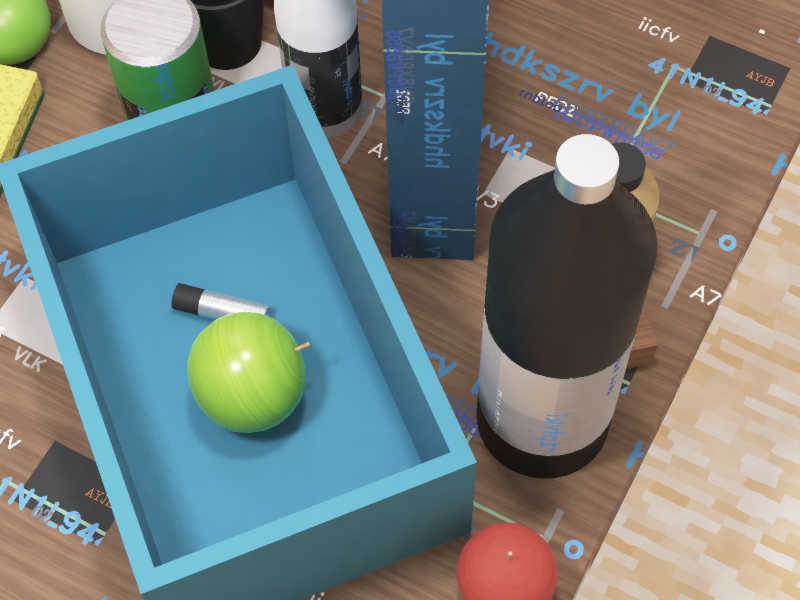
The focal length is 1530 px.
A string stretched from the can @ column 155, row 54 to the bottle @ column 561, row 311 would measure 36.5 cm.
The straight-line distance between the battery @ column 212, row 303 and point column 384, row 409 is 13.7 cm.
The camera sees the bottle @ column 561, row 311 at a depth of 78.4 cm.
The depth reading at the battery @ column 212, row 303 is 103.0 cm.
